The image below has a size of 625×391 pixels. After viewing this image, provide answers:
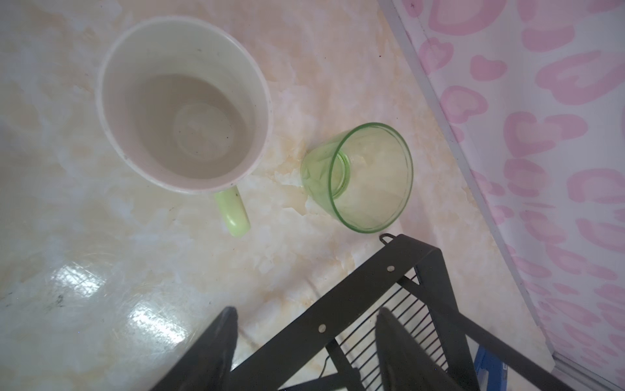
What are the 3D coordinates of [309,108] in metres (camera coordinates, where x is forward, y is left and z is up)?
(0.243, -0.006, 0.091)

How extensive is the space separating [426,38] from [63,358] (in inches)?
19.83

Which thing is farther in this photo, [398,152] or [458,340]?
[458,340]

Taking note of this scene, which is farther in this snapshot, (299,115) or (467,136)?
(467,136)

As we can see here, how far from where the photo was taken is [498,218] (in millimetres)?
417

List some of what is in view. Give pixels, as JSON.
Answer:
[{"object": "green mug", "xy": [184, 105]}]

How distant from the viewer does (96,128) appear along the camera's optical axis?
18.0cm

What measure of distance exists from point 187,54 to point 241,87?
0.03m

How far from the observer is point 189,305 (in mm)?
224

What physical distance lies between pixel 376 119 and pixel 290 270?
0.672ft

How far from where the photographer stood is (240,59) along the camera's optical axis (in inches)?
4.86

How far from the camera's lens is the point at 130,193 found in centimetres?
19.4

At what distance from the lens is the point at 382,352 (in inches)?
3.36

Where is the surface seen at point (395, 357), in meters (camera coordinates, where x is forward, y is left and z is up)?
(0.073, -0.031, -0.051)

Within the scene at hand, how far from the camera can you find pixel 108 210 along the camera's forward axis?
0.623 ft

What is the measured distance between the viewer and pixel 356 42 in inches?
9.98

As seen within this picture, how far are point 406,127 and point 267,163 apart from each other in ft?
0.64

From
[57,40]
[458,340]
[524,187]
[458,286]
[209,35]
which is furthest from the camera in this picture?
[458,286]
